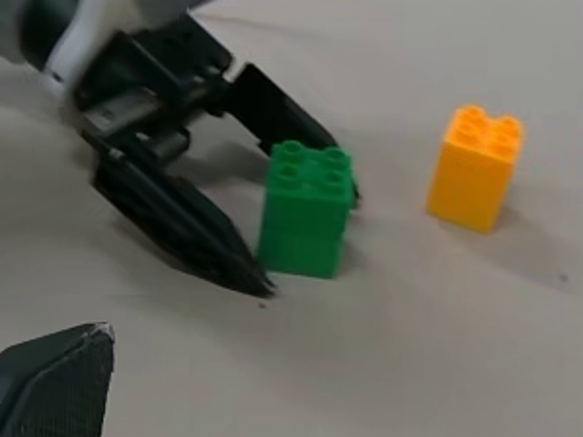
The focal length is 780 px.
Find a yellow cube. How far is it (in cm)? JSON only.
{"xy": [480, 151], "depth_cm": 30.4}
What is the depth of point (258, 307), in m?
0.27
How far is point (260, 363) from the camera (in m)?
0.25
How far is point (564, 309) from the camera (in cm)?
29.4
